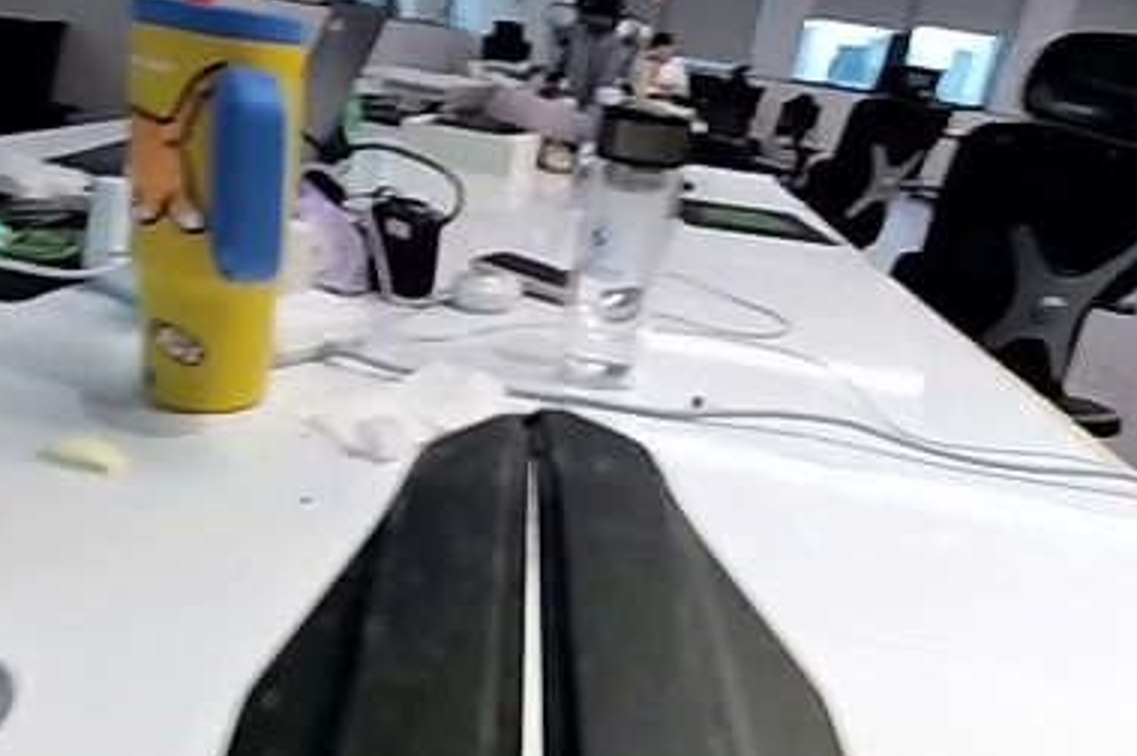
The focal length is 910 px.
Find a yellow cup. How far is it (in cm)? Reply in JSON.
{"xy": [214, 67], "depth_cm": 43.3}
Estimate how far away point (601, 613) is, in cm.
6.4
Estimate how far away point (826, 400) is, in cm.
67.5
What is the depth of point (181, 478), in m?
0.432
